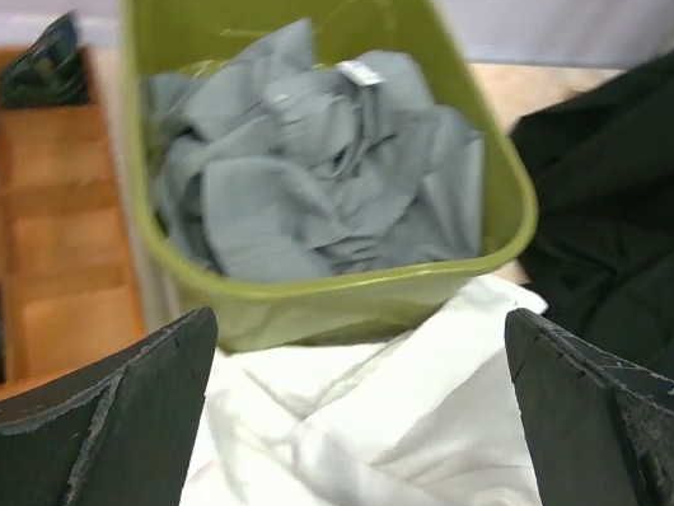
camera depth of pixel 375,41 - 549 mm
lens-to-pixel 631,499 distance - 77 mm
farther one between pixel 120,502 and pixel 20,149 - pixel 20,149
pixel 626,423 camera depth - 78 mm
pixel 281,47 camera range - 421 mm
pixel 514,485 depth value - 347 mm
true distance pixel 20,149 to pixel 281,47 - 272 mm
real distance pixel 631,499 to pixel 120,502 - 89 mm
